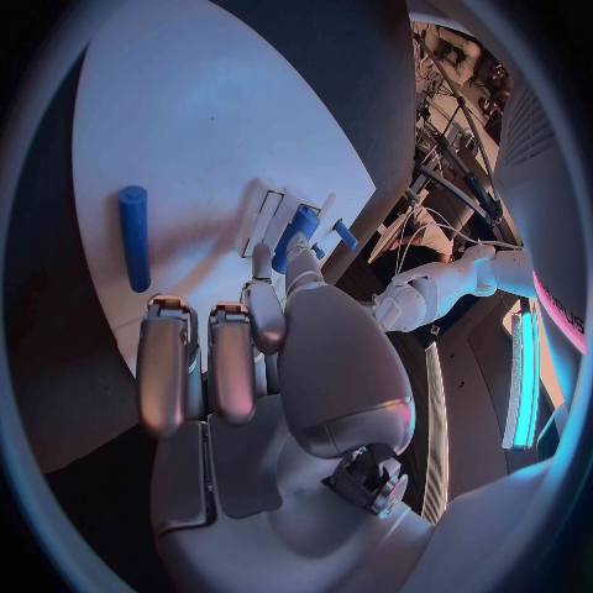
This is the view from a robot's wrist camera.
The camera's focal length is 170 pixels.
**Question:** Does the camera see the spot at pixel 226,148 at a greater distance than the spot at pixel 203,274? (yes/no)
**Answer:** no

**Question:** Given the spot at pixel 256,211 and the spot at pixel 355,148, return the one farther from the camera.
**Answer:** spot at pixel 355,148

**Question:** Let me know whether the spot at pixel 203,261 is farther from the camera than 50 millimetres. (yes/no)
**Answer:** yes

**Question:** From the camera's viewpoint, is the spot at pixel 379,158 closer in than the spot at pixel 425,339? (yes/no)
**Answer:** yes

